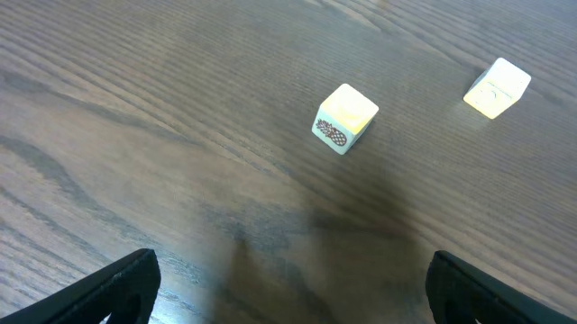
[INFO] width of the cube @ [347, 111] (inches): 1.2
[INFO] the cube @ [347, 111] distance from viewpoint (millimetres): 184
